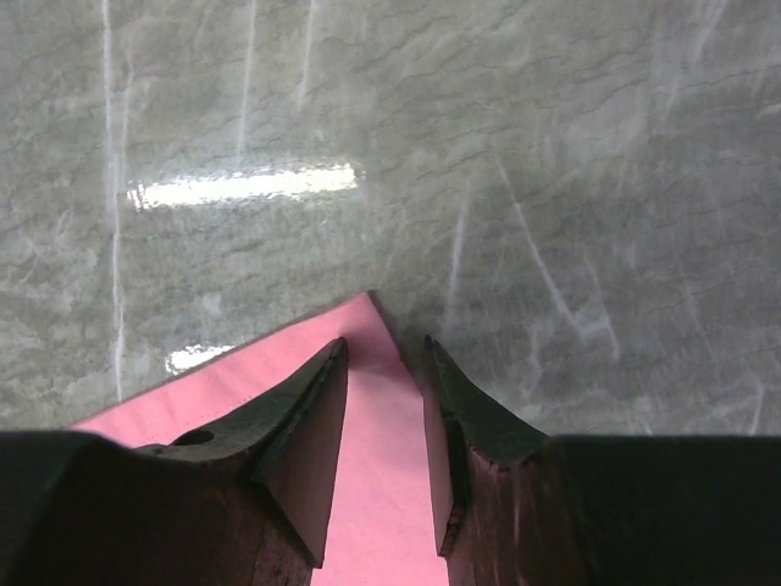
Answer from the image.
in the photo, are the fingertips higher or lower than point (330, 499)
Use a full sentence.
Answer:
The fingertips are higher in the photo.
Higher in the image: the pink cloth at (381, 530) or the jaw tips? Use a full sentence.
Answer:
The jaw tips are higher in the image.
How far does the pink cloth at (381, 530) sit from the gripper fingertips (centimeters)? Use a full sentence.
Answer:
Measured at the fingertips, my distance to the pink cloth at (381, 530) is 7.4 cm.
